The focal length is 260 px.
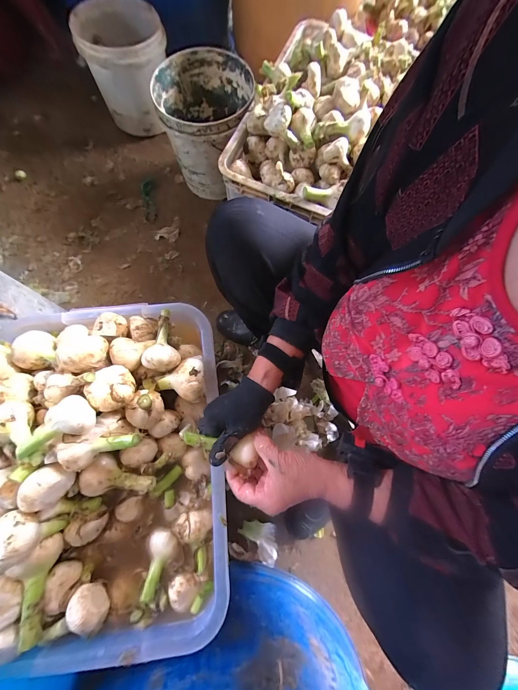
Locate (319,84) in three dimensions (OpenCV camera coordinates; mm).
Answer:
(131, -568, 575)

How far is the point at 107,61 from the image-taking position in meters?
0.741

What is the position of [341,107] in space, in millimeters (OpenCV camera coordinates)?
(170, -488, 544)

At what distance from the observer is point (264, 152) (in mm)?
606

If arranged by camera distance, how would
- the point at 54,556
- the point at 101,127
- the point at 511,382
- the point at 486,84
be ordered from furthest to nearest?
the point at 101,127, the point at 54,556, the point at 511,382, the point at 486,84

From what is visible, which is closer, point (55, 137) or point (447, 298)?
point (447, 298)

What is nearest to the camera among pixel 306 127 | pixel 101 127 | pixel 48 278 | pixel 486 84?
pixel 486 84

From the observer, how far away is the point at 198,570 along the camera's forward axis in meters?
0.383

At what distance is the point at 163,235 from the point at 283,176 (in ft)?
1.567

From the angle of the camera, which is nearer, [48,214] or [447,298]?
[447,298]

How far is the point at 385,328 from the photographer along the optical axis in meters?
0.236

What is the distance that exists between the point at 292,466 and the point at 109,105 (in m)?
1.220

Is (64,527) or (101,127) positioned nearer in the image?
(64,527)

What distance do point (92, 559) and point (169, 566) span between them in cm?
11.4

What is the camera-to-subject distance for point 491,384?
18.2cm

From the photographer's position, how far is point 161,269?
0.833 metres

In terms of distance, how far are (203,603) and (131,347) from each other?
1.251ft

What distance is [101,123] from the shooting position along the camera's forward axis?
1.025 metres

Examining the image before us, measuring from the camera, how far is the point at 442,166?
0.166 m

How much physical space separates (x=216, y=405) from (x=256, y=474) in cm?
11.0

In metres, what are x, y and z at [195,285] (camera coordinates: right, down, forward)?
(-0.194, -0.183, 0.811)

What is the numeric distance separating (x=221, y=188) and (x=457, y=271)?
33.58 inches

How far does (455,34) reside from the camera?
0.497 feet
